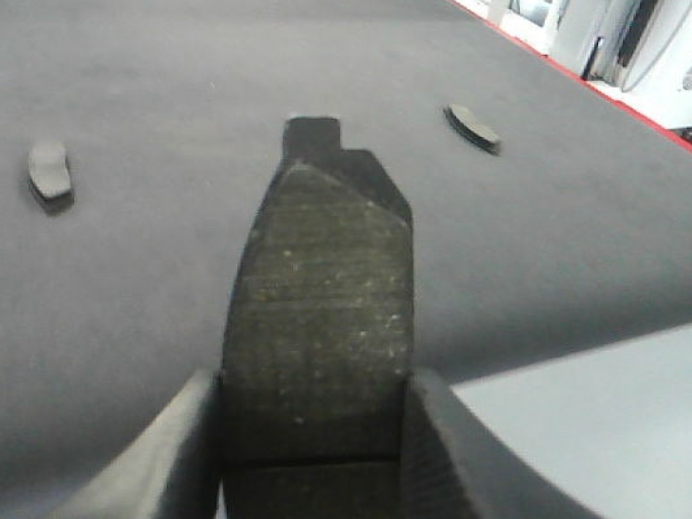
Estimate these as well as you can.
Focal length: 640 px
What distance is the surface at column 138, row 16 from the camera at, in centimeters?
94.1 cm.
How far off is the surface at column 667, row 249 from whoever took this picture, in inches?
27.9 in.
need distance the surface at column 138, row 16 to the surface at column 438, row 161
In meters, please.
0.516 m.
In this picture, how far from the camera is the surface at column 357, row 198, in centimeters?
11.2 cm.
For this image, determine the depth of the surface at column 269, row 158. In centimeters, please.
69.2 cm.
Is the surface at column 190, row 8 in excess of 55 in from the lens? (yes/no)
No.
